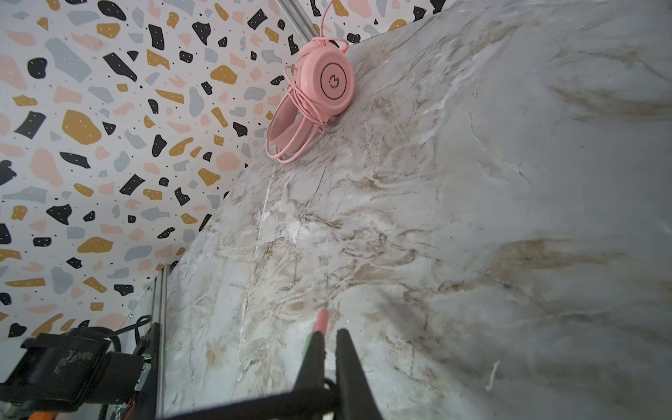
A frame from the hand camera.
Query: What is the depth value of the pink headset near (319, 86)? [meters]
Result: About 0.380 meters from the camera.
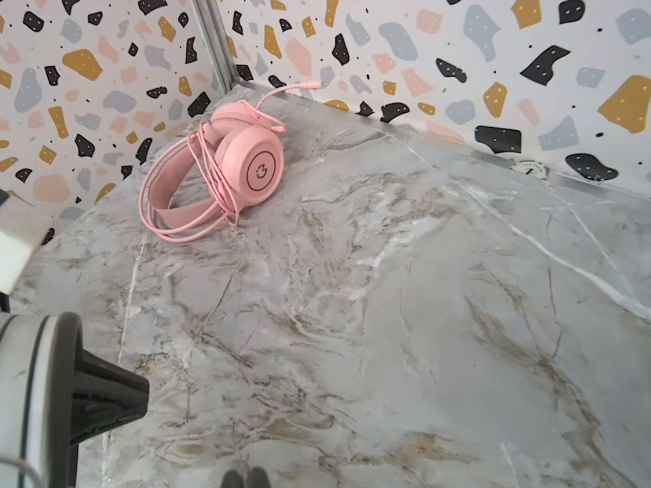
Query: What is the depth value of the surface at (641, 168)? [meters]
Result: About 0.490 meters from the camera.
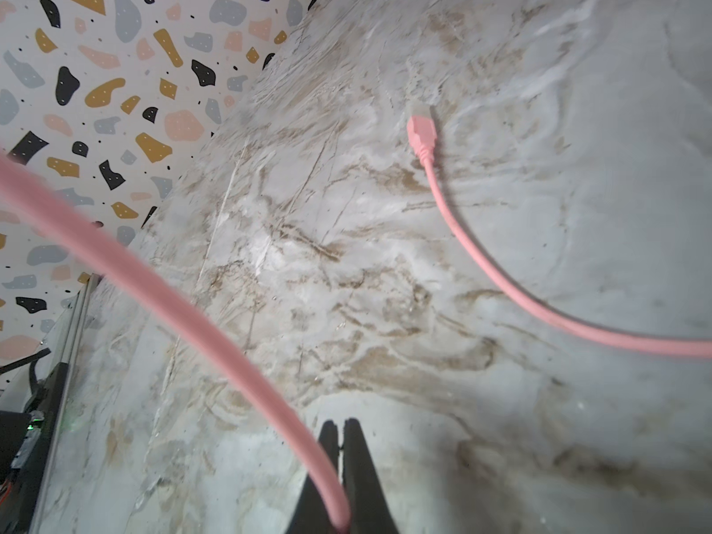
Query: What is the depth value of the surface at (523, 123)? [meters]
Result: About 0.154 meters from the camera.
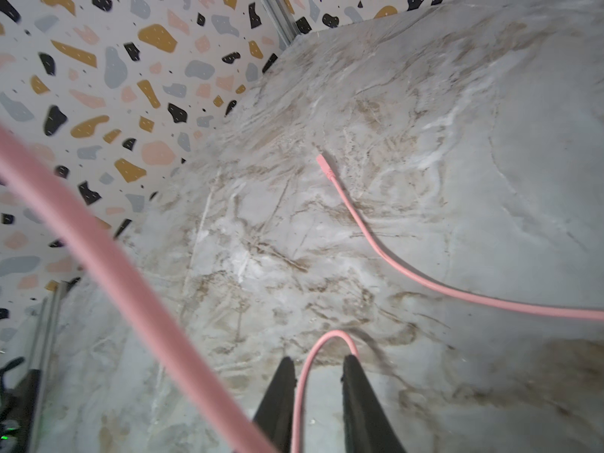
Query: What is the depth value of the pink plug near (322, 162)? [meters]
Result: About 0.270 meters from the camera.
